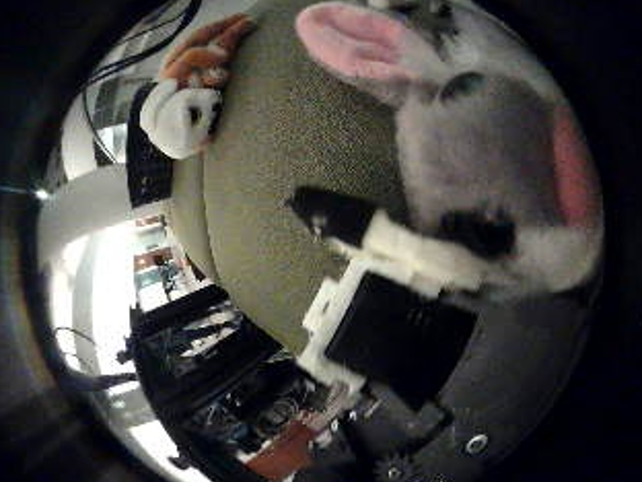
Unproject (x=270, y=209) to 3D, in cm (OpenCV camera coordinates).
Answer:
(-3.9, -2.5, 11.4)

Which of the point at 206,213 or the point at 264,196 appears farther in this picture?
the point at 206,213

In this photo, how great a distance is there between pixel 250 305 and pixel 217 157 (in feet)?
0.654

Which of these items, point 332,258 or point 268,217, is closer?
point 332,258

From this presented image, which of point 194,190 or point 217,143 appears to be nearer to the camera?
point 217,143

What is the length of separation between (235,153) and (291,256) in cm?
11.0

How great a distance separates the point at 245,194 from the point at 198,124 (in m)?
0.092

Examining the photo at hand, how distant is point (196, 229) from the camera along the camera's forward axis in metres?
0.261

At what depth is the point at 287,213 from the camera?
0.106m

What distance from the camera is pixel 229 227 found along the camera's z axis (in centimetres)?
16.4

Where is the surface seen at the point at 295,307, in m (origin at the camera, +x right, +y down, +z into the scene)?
(-0.024, 0.062, 0.136)

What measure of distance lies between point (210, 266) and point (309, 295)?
0.254 metres

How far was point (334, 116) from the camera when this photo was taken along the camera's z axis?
0.218ft

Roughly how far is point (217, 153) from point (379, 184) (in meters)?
0.181

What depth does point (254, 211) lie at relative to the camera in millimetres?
126

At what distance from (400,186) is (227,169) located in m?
0.160

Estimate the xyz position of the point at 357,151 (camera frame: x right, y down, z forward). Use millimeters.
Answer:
(17, -43, 67)

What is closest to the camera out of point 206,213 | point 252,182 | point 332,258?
point 332,258

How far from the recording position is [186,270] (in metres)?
3.440

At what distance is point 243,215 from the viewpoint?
138mm

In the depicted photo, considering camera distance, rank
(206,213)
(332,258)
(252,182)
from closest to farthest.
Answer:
(332,258) < (252,182) < (206,213)

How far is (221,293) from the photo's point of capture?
1.267 feet

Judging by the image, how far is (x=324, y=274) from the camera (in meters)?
0.104
